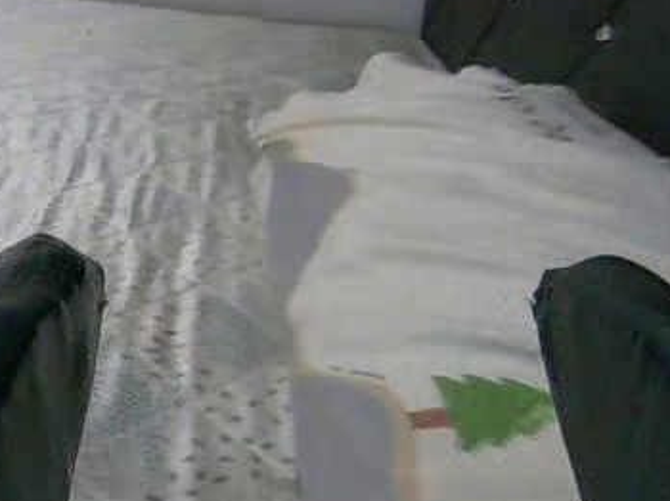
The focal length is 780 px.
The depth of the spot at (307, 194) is 0.533 meters.
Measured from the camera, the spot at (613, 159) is 0.472 meters away.
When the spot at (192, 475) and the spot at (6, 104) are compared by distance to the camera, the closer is the spot at (192, 475).
